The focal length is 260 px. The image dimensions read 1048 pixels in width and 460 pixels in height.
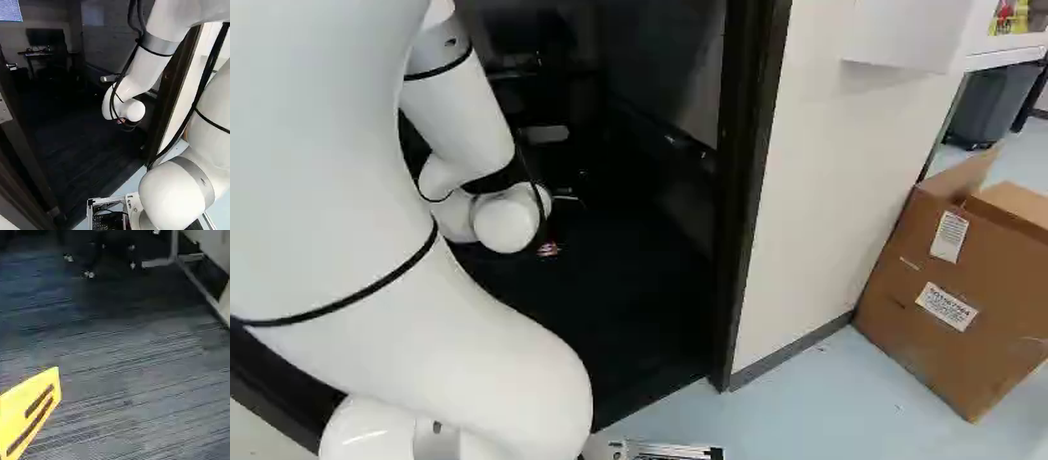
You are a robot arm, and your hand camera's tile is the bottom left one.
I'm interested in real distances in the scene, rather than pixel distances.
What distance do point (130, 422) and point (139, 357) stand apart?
0.370 metres

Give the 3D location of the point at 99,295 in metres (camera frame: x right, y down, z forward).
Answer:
(-0.111, -0.360, 1.869)

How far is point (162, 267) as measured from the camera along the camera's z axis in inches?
82.40

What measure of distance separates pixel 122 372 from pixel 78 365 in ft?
0.773

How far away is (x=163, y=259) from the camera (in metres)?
2.061

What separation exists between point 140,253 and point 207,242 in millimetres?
637

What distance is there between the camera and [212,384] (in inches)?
48.49

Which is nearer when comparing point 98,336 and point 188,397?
point 188,397

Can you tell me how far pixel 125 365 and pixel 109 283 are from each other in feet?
2.758

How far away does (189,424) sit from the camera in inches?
43.60

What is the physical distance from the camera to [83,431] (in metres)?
1.152

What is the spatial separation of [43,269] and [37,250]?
17.06 inches

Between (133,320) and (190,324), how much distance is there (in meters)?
0.355

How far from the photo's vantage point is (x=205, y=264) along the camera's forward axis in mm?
1999

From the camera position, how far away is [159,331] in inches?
60.40

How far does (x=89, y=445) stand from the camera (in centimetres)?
110.7

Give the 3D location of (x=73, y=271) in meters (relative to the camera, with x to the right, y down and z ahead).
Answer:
(-0.342, -0.610, 2.145)

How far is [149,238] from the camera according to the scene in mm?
2574

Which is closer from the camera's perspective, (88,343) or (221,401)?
(221,401)

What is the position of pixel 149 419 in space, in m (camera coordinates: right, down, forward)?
(0.151, 0.318, 1.150)
